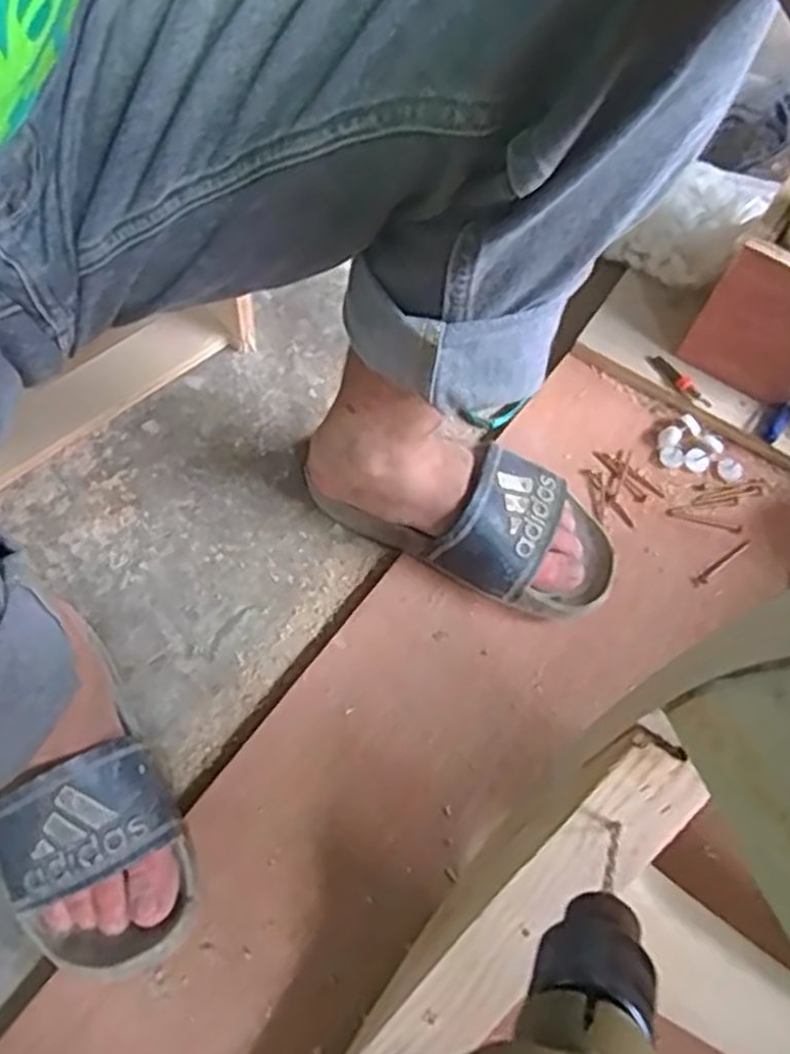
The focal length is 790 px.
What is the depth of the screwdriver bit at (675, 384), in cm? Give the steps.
Endpoints: (647, 358), (710, 405)
Physical span ≈ 6.8 cm
Span in pixels = √((710 - 647)² + (405 - 358)²) = 79 px
Distance = focal length · physical span / span in pixels = 790 · 6.8 / 79 = 68.0 cm
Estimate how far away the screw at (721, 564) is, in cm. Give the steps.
Endpoints: (694, 585), (748, 538)
Physical span ≈ 5.6 cm
Span in pixels = √((748 - 694)² + (585 - 538)²) = 72 px
Distance = focal length · physical span / span in pixels = 790 · 5.6 / 72 = 61.4 cm
